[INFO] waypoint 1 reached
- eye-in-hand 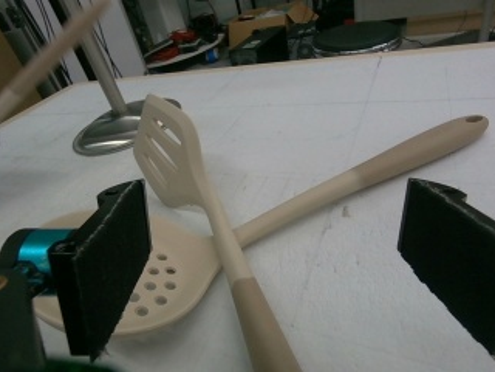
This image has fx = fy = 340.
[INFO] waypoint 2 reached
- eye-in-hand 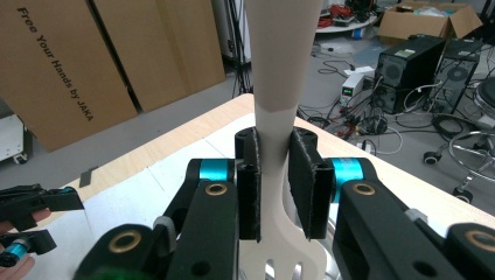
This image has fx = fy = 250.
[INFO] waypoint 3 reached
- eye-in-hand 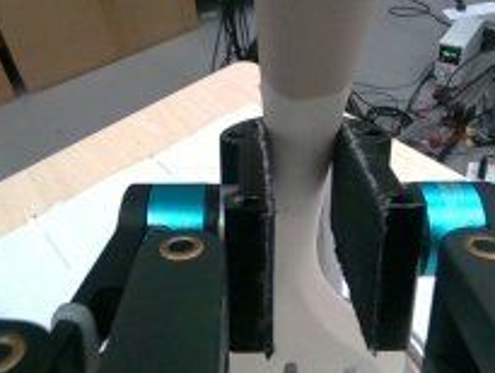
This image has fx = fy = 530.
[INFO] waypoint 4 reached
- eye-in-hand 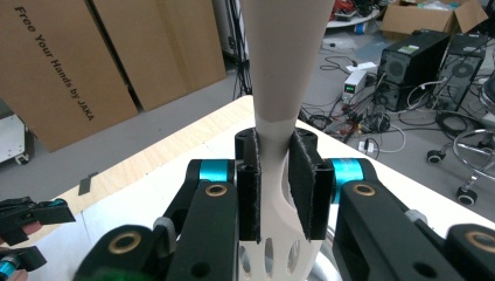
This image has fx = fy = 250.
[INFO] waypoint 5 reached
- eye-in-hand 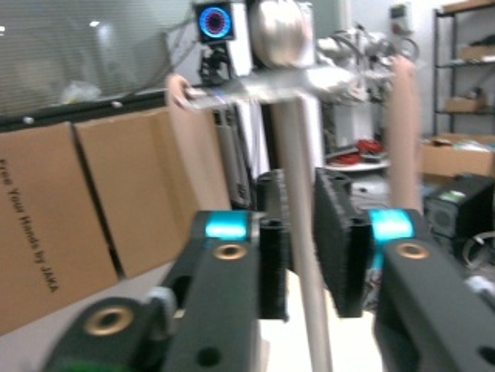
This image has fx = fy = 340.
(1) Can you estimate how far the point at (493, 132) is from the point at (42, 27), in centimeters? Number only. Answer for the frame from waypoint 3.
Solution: 154.3
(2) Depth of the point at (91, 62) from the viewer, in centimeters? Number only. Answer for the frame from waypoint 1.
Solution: 39.0
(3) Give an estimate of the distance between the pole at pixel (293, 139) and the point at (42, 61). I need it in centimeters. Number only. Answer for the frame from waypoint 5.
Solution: 262.4
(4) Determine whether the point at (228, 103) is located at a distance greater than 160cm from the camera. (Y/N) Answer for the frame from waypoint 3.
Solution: N
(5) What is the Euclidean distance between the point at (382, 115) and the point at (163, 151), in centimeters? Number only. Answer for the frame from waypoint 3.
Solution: 119.5
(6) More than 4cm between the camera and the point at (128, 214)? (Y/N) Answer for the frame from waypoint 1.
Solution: Y
